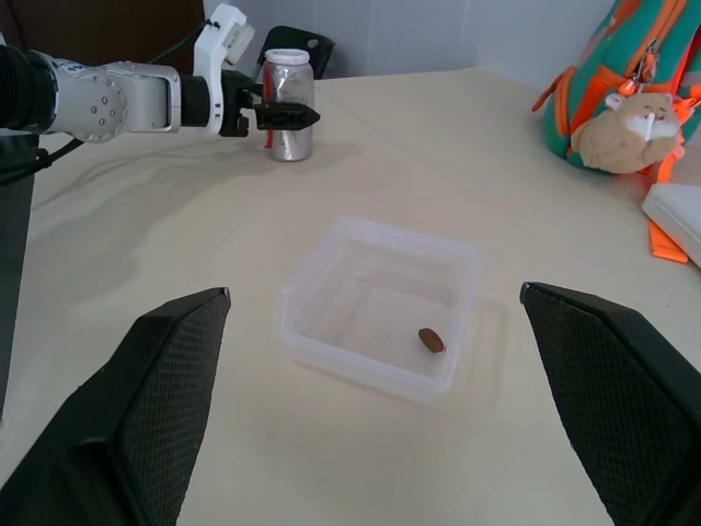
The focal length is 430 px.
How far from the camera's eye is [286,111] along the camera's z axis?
440 millimetres

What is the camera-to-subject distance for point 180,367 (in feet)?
0.237

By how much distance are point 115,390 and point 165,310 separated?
21 millimetres

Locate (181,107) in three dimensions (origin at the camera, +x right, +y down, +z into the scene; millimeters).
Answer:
(-148, -137, 392)

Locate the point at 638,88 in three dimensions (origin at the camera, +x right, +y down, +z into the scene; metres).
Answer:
(0.306, -0.176, 0.445)

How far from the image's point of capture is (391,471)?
20.6 cm

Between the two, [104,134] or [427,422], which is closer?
[427,422]

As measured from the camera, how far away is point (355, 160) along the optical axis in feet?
1.638

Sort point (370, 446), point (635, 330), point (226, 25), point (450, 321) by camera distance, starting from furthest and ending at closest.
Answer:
point (226, 25), point (450, 321), point (370, 446), point (635, 330)

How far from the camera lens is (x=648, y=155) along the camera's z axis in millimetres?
426

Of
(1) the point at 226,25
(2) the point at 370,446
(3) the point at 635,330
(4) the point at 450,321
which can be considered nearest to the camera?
(3) the point at 635,330

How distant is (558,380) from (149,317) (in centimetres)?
8.0

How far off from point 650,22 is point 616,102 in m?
0.089

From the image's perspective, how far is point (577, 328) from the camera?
0.265 ft

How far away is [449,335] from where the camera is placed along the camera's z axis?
0.916 feet

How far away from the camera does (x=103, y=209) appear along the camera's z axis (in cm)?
38.0

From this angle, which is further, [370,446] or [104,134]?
[104,134]

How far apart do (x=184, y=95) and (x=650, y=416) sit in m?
0.417

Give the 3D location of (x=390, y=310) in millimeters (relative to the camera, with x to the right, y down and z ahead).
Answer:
(32, 36, 300)

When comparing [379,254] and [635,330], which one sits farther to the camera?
[379,254]

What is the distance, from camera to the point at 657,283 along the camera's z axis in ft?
1.131

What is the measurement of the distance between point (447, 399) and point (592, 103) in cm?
41.3

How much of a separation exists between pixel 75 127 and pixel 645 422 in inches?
15.31
